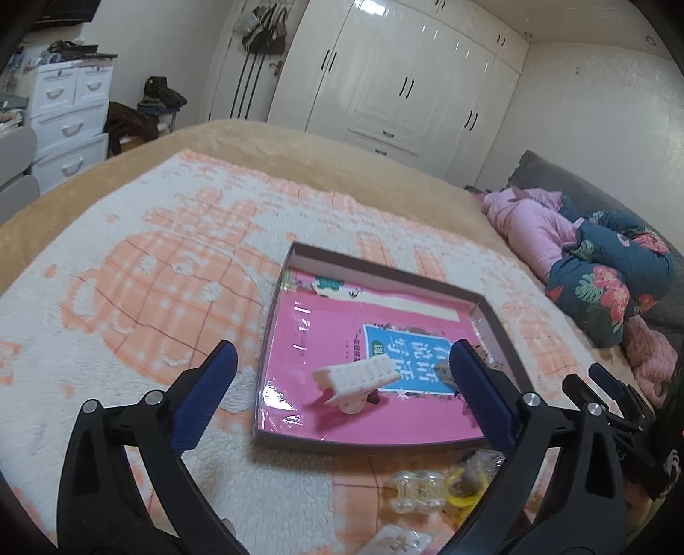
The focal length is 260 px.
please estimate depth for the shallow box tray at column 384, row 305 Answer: Approx. 0.34 m.
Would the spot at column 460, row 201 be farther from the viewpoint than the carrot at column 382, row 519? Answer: Not in the image.
